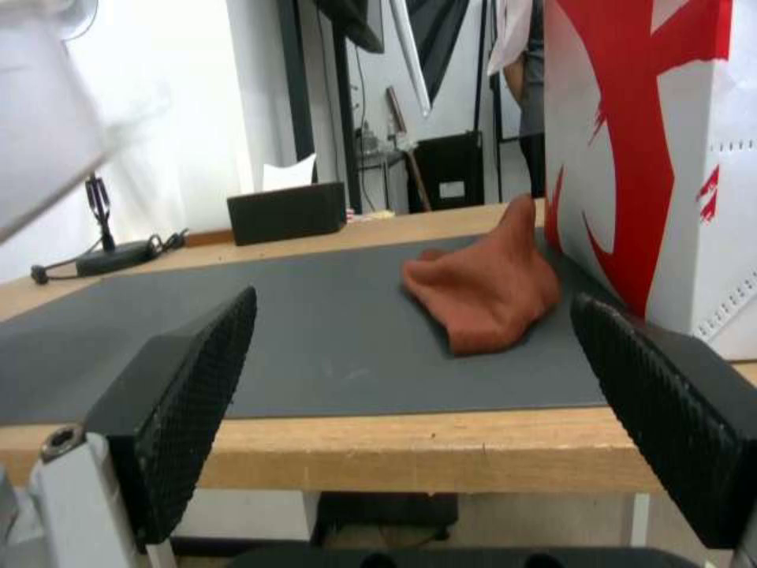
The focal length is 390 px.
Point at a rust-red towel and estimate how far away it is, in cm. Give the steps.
Location: (490, 295)
Endpoints: (432, 319), (542, 255)
Size in the image = √((542 − 432)² + (319 − 255)²) = 127 px
Actual size ≈ 10.1 cm
Distance = focal length × actual size / size in the image = 390 × 10.1 / 127 = 31.0 cm
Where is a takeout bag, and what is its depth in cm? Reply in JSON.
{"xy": [654, 158], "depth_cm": 24.6}
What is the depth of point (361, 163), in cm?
185.7
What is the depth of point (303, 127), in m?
0.999
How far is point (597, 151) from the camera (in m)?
0.312
